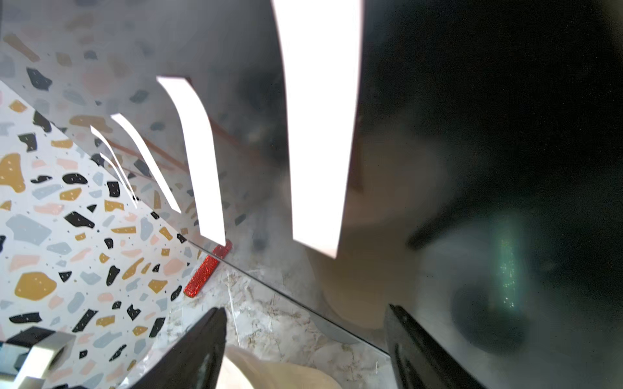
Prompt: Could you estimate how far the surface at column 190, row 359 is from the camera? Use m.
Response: 0.07

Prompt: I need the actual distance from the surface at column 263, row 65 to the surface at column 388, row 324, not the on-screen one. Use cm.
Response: 11

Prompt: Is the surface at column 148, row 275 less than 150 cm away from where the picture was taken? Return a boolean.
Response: true

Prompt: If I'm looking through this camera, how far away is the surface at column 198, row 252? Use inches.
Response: 32

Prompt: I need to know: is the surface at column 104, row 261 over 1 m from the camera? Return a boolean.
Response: false

